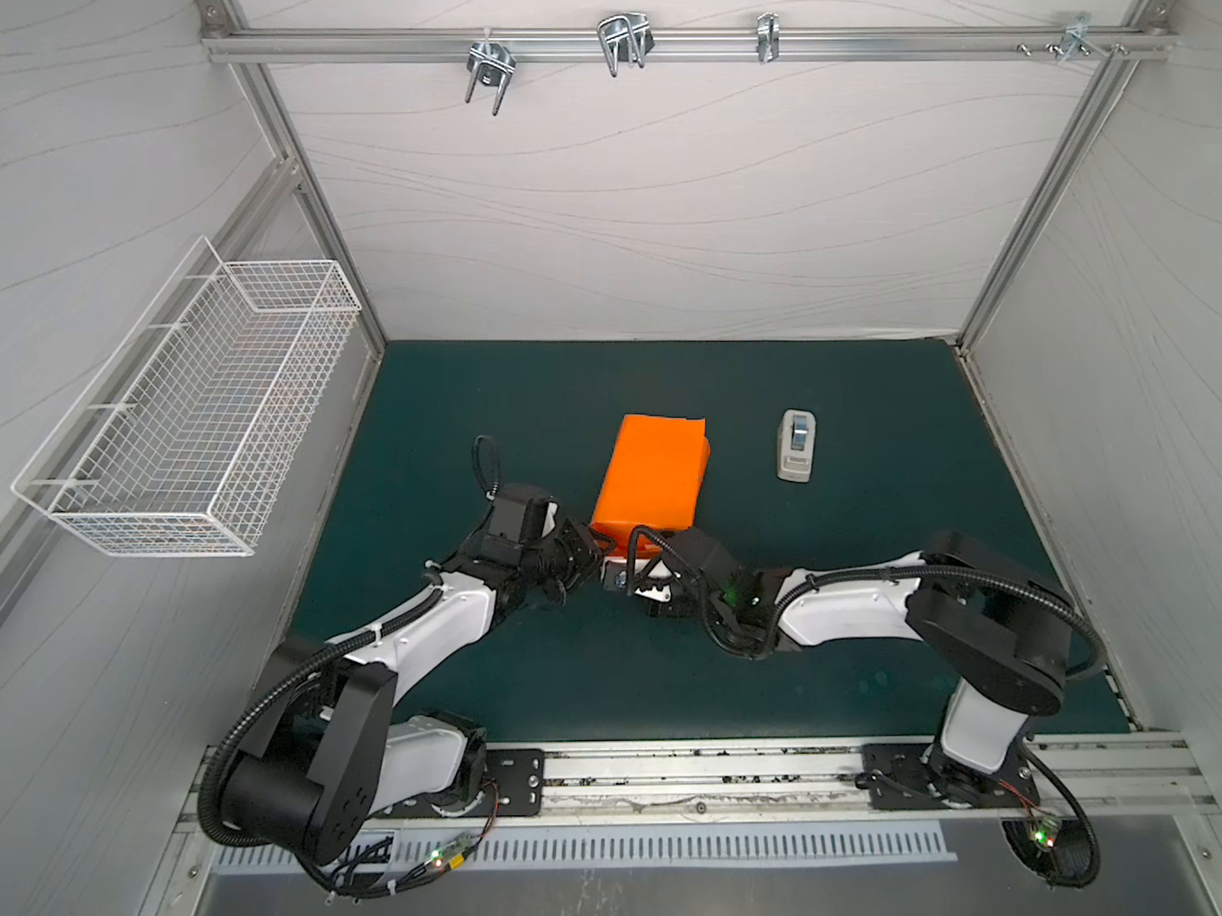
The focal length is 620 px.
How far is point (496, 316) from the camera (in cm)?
123.3
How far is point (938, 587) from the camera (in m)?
0.52
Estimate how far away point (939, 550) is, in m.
0.52
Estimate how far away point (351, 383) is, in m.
1.21
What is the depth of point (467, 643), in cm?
60.5
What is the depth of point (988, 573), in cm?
50.3
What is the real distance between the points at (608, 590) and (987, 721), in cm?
41.1
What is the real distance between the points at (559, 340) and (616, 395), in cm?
18.5
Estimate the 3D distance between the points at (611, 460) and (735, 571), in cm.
33.7
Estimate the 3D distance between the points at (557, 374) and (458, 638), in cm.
68.0
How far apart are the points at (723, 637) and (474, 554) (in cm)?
29.4
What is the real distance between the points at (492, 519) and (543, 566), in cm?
9.3
